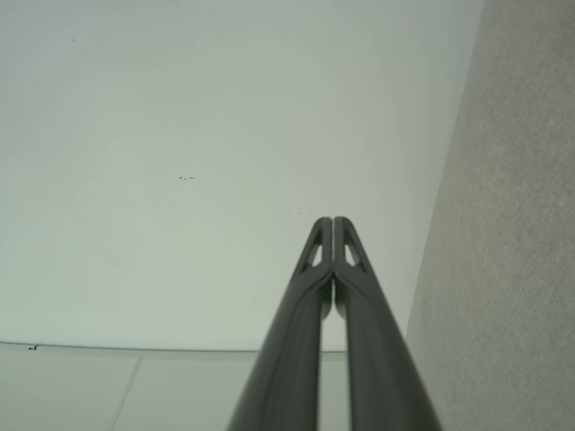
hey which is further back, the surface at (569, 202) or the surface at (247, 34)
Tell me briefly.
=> The surface at (247, 34).
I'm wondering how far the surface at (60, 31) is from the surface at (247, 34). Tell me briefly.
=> Somewhere around 340 mm.
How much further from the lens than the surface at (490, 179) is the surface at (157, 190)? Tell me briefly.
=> Close to 510 mm.
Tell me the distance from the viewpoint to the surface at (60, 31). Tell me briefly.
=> 575 mm or so.
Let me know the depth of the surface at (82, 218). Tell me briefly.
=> Maybe 851 mm.
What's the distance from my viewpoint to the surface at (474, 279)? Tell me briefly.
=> Depth: 288 mm.
